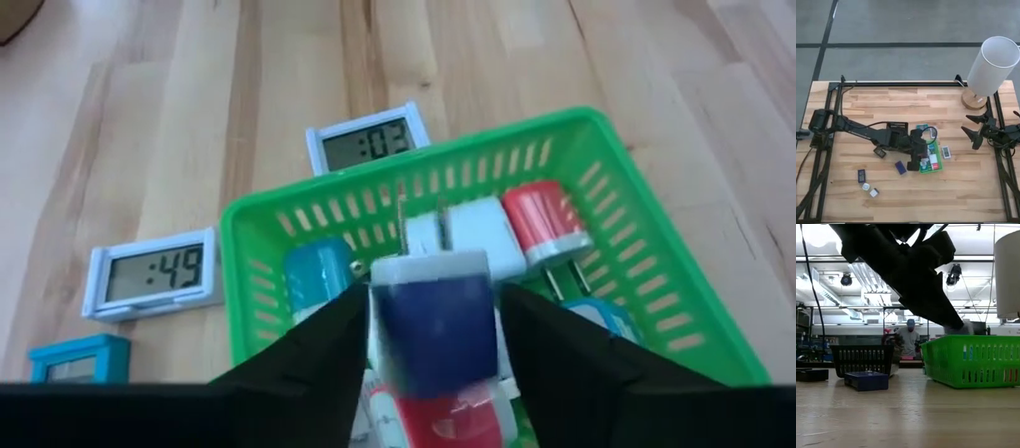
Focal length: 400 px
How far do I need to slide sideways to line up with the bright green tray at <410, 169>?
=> 0.007m to the left
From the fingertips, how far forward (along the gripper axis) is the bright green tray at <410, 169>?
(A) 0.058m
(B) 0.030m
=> A
